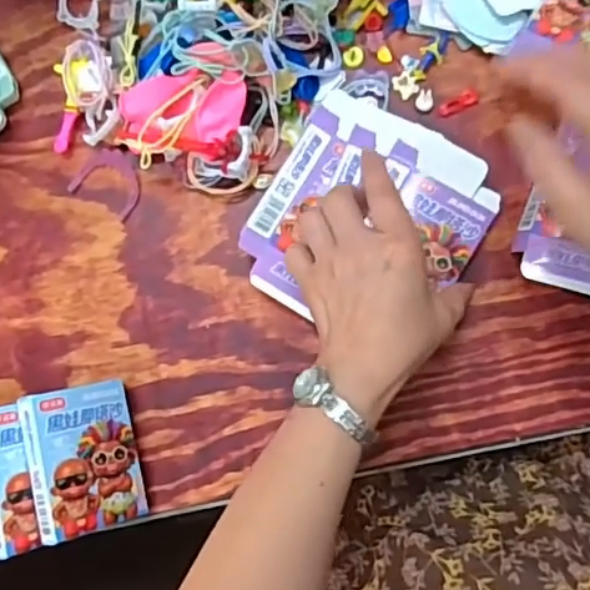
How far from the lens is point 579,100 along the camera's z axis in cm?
32.3

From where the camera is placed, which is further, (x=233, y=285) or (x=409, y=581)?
(x=233, y=285)

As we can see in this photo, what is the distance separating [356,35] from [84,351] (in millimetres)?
302

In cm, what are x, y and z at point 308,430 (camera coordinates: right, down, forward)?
(0.7, 7.3, 38.0)

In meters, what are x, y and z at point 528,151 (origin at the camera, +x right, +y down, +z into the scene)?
(0.116, -0.072, 0.350)

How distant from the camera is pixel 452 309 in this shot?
1.409 feet

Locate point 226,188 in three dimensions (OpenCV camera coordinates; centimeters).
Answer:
(-4.9, -7.6, 50.1)

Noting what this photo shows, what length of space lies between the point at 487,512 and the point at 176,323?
0.246 m

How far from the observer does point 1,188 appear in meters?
0.529

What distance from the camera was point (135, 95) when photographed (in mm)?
482

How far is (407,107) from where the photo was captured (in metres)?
0.501

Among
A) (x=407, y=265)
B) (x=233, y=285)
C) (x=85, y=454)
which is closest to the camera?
(x=407, y=265)

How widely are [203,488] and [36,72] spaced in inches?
13.36

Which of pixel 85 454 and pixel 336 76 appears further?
pixel 336 76

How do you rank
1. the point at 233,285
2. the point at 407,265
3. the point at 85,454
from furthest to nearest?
the point at 233,285, the point at 85,454, the point at 407,265

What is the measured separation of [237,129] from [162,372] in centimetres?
17.8

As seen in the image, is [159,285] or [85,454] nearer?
[85,454]

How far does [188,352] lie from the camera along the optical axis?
50.0 centimetres

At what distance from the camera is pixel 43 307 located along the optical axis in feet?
1.684

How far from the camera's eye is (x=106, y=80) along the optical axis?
500 millimetres

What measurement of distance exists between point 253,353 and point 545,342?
19.9 cm

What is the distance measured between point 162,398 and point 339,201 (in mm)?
189

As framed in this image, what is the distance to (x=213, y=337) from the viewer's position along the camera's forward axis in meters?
0.499
